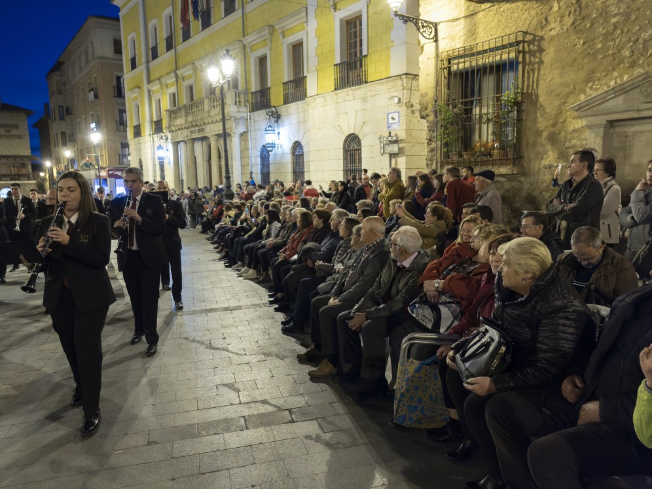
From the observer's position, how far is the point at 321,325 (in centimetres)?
466

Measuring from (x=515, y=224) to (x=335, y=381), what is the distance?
663 centimetres

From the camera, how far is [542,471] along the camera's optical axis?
2.31 m

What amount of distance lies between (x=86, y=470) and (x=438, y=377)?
2.60 m

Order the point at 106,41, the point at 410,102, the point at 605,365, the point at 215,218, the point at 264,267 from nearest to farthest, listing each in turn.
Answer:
the point at 605,365 < the point at 264,267 < the point at 410,102 < the point at 215,218 < the point at 106,41

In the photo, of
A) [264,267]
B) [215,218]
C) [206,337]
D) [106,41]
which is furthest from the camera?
[106,41]

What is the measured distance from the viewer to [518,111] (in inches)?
354

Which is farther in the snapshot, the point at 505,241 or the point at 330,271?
the point at 330,271

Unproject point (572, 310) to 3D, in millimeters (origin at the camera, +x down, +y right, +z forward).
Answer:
(378, 1404, 2605)

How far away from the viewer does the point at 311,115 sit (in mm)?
15891

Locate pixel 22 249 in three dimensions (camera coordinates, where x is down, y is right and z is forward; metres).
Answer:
(0.03, -2.13, 3.09)

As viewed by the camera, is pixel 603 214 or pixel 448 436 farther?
pixel 603 214

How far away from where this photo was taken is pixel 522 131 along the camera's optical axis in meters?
9.08

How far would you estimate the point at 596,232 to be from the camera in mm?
3630

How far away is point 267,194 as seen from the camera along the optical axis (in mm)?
14367

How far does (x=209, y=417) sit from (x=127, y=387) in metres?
1.09

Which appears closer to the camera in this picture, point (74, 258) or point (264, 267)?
point (74, 258)

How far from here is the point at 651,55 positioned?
7135 mm

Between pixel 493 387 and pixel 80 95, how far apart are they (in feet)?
164

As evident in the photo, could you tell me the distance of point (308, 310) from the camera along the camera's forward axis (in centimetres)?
582

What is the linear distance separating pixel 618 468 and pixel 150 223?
4.67 metres

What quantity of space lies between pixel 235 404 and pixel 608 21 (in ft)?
27.1

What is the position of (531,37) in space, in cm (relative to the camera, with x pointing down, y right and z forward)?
(-392, 390, 864)
